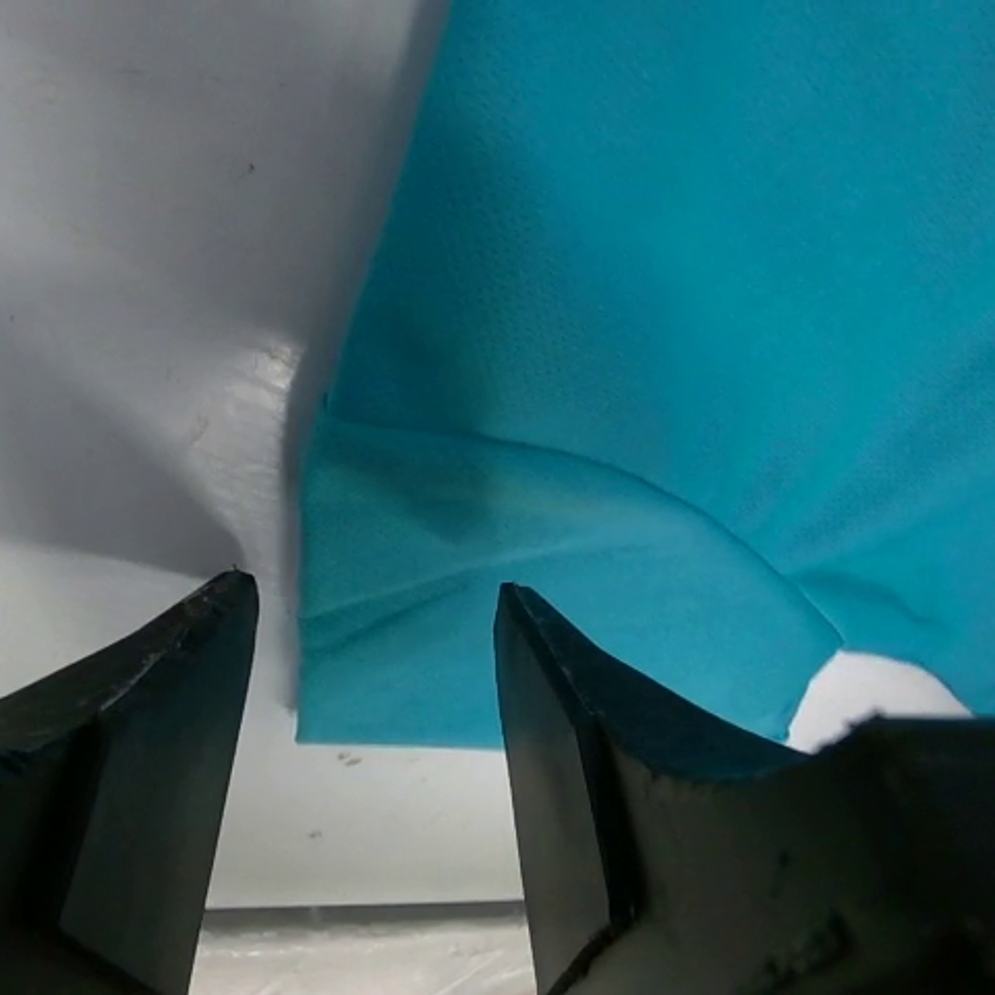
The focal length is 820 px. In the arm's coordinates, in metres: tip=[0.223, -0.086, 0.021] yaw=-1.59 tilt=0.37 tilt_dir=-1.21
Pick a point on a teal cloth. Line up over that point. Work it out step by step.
Teal cloth: pixel (705, 361)
Spot straight below the gripper: (358, 565)
Offset right in the image ≈ 0.067 m
Offset up in the image ≈ 0.032 m
Image right, in the arm's axes = (cos(yaw), sin(yaw)) = (cos(-1.59), sin(-1.59)) = (-0.019, -1.000)
Image up, in the arm's axes = (-sin(yaw), cos(yaw)) = (1.000, -0.019)
Move = offset right * image right + offset up * image up = 0.067 * (-0.019, -1.000) + 0.032 * (1.000, -0.019) = (0.031, -0.068) m
Goal = tip + move = (0.223, -0.086) + (0.031, -0.068) = (0.254, -0.154) m
Distance to move = sqrt(0.031^2 + (-0.068)^2) = 0.075 m
Already lined up (within 0.02 m)? 0.075 >= 0.02, so no
